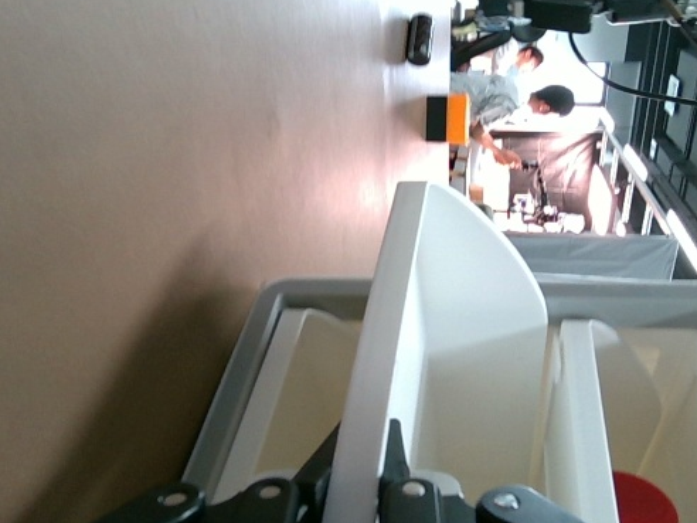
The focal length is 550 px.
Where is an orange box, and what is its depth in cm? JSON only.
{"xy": [438, 118], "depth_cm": 86.5}
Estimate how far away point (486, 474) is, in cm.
26.6
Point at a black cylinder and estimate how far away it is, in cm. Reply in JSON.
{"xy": [420, 38], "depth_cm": 70.9}
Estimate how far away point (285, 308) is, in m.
0.272
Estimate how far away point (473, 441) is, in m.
0.262
